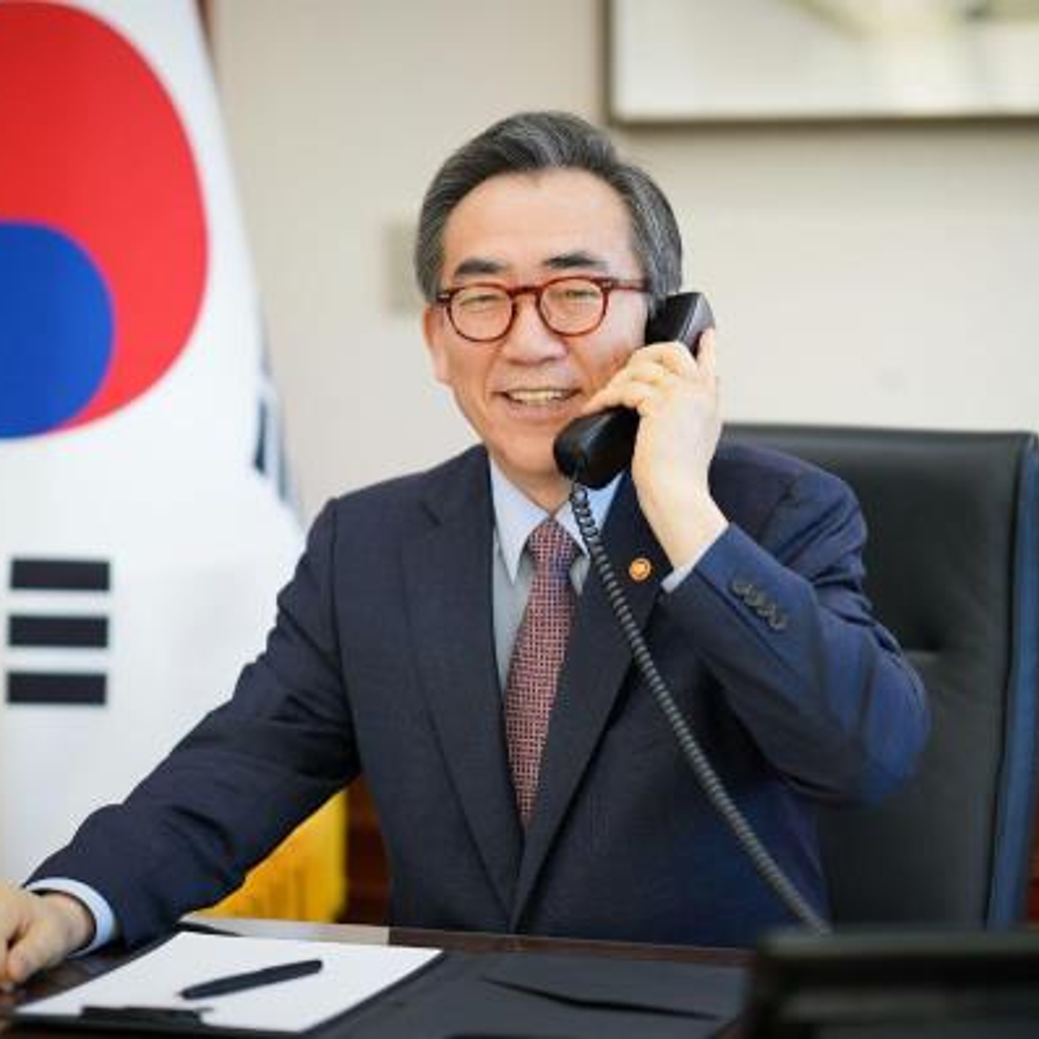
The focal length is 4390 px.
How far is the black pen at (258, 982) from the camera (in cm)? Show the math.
Edges: (179, 996), (323, 964)
Physical span across the view ~ 8.1 cm
Span in pixels = sqrt((323 - 179)**2 + (996 - 964)**2) = 148 px
Depth = focal length * physical span / span in pixels = 4390 * 8.1 / 148 = 240.3 cm
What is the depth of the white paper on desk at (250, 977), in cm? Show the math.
Edges: (11, 1016), (439, 951)
Physical span across the view ~ 23.9 cm
Span in pixels = sqrt((439 - 11)**2 + (1016 - 951)**2) = 433 px
Depth = focal length * physical span / span in pixels = 4390 * 23.9 / 433 = 242.3 cm
